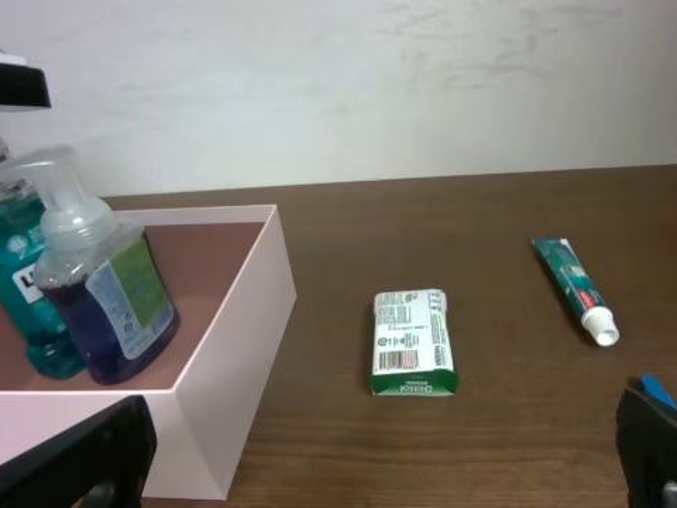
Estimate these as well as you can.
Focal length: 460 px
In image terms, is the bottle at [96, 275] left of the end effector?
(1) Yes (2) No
(1) Yes

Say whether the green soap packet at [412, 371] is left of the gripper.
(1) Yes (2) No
(2) No

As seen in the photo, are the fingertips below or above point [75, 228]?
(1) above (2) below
(2) below

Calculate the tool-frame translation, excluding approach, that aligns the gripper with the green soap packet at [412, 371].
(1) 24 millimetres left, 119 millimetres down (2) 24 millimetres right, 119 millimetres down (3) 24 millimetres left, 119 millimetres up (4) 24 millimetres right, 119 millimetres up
(2) 24 millimetres right, 119 millimetres down

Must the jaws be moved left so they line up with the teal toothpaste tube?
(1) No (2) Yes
(1) No

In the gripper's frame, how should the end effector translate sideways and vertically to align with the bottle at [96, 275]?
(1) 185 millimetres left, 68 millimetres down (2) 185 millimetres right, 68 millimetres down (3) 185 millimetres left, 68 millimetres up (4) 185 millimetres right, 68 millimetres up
(1) 185 millimetres left, 68 millimetres down

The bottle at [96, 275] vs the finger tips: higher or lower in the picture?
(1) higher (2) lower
(1) higher

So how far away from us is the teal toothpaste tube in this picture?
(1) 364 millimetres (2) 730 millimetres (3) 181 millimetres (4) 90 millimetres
(1) 364 millimetres

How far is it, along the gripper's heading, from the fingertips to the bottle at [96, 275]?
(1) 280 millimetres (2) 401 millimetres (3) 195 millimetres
(3) 195 millimetres

